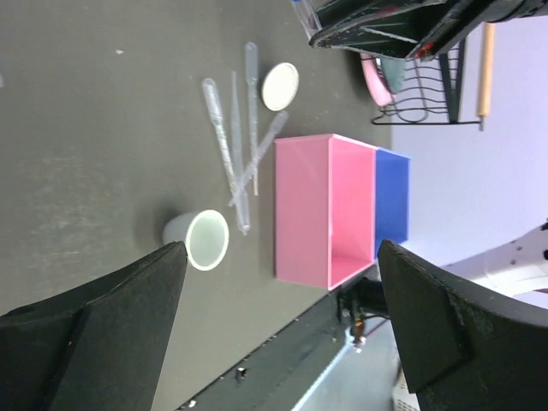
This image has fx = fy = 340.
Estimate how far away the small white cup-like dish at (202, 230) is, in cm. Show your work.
True size ≈ 4.8 cm
Opposite edges: (177, 216), (225, 253)
Size in the image = √((225 − 177)² + (253 − 216)²) = 61 px
Depth = focal length × true size ÷ size in the image = 340 × 4.8 ÷ 61 = 26.8 cm
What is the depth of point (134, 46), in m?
0.236
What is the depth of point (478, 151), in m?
0.775
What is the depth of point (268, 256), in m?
0.390
